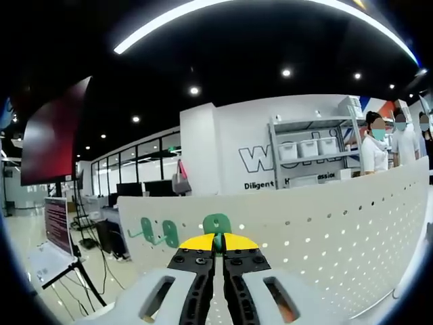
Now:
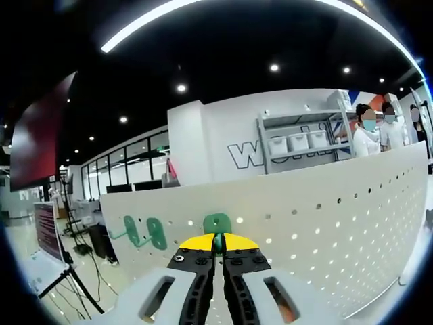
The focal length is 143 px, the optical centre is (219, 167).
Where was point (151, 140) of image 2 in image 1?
[163, 140]
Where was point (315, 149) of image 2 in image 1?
[325, 156]
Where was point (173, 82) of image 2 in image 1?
[186, 85]
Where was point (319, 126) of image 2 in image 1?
[330, 132]
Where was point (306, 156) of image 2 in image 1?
[316, 162]
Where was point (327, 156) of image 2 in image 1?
[337, 163]
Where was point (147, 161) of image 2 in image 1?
[158, 160]
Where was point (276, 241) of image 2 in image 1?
[273, 245]
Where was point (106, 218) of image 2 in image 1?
[123, 218]
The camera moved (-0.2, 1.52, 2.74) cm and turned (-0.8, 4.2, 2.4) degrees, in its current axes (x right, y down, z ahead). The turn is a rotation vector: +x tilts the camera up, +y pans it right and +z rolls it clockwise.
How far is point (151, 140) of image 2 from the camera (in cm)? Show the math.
Same point in image 1: (163, 140)
Lens distortion: too large to triangulate
Depth by eye: about 353.8 cm
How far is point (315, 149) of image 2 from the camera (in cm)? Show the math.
Same point in image 1: (325, 156)
Lens distortion: too large to triangulate
Depth by eye: about 169.2 cm
